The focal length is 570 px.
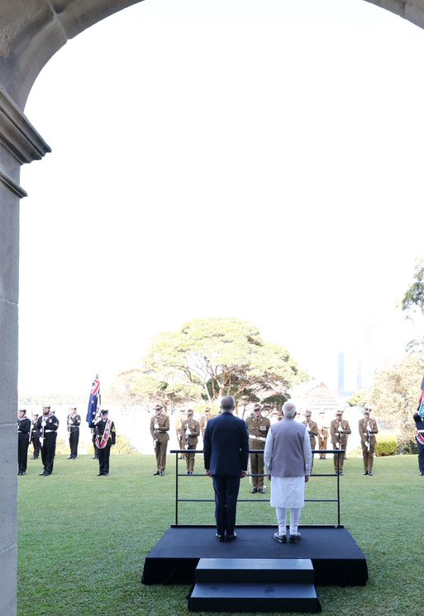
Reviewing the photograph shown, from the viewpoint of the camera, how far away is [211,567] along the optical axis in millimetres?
5598

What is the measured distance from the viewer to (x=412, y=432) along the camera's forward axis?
22861 millimetres

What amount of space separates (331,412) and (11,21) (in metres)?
30.0

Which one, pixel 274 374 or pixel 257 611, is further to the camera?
pixel 274 374

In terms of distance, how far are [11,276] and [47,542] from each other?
6191 millimetres

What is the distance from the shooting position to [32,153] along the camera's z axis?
11.9ft

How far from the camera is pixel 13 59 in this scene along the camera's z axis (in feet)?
11.3

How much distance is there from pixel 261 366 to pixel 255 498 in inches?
548

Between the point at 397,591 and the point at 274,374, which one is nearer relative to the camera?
the point at 397,591

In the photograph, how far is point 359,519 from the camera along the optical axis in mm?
9328

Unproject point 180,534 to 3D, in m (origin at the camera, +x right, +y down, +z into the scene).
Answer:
(-0.42, 3.05, 7.38)

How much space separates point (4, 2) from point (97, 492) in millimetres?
11456

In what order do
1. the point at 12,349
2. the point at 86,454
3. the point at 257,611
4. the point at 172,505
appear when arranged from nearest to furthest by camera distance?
the point at 12,349
the point at 257,611
the point at 172,505
the point at 86,454

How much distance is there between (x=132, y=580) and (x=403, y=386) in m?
19.5

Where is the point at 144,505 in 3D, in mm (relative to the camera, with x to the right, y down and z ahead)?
(-1349, 3963, 11096)

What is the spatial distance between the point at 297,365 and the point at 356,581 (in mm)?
21092

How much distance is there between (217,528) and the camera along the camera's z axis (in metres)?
7.10

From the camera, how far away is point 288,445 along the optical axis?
7049 mm

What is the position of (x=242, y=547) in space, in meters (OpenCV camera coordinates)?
(0.37, 2.94, 6.66)

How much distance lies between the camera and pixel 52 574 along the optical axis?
6660 millimetres

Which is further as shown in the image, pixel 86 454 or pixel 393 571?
pixel 86 454

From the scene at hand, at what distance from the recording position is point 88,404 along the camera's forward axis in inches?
636

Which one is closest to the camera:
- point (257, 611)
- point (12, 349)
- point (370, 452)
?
point (12, 349)
